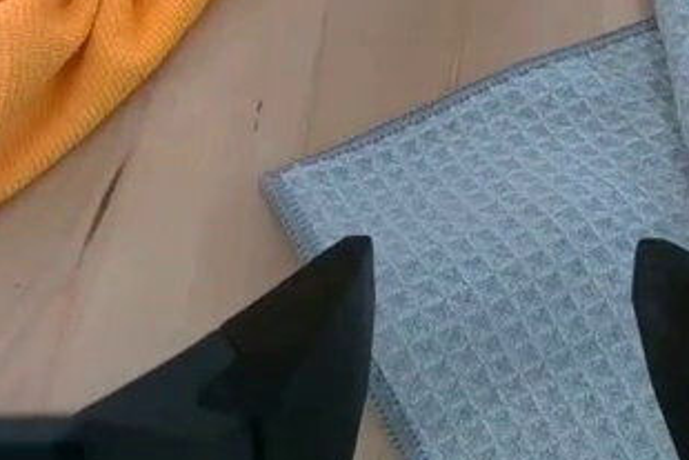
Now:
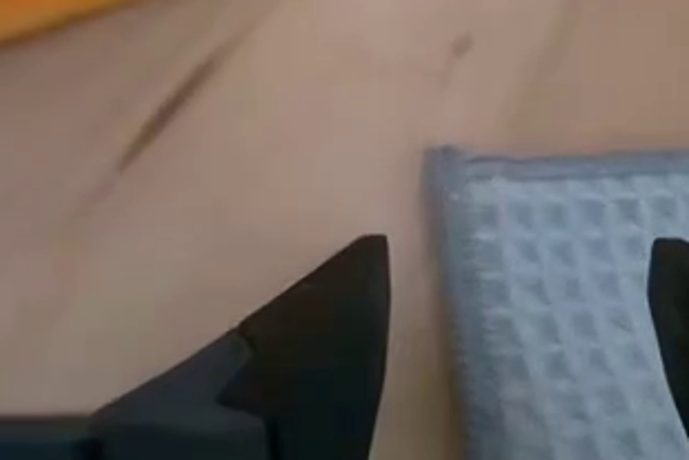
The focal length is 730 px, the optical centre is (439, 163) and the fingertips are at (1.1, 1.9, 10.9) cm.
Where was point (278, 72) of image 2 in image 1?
[160, 161]
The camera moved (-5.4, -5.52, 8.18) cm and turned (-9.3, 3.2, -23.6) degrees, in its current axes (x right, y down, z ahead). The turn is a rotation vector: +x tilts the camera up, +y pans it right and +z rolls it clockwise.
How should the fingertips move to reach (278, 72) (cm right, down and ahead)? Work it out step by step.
In image 1: (160, 161)
Lens distortion: small
With the camera's turn undone = (160, 161) rotated by (9.3, -3.2, 23.6) degrees = (155, -83)
Parallax in y = -83 − 72 = -155 px
Pixels from centre = -83 − 163 = -246 px
Depth = (focal length × move down − pixels from centre × move ahead) / parallax = (730 × (-5.52) − (-246) × 8.18) / (-155) = (-4029.6 − (-2012.28)) / (-155) = -2017.32 / (-155) = 13.0 cm
Right of the camera = (x − centre x) × depth / focal length = (278 − 439) × 13.0 / 730 = -2.9 cm
Down from the camera = (y − centre y) × depth / focal length = (72 − 163) × 13.0 / 730 = -1.6 cm
From the fingertips = (right, down, depth) − fingertips = (-2.9, -1.6, 13.0) − (1.1, 1.9, 10.9) = (-4.0, -3.5, 2.1) cm
If I closed now, would that point be between the fingertips? no
